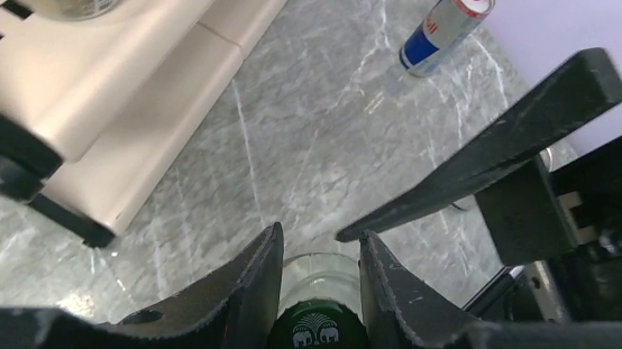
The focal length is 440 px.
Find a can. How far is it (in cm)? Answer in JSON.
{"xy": [466, 3], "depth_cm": 46.7}
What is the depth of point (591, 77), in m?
0.14
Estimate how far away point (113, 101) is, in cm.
21.8
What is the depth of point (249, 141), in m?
0.47
